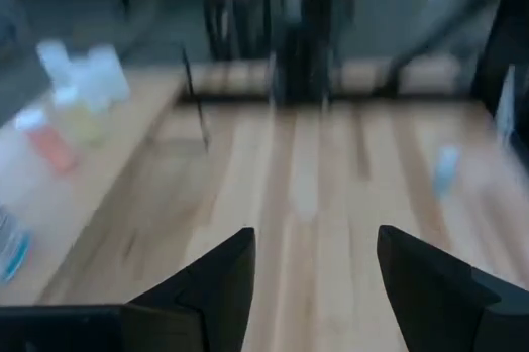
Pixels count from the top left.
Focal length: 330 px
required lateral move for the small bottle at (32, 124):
left
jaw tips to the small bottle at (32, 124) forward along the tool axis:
21 cm
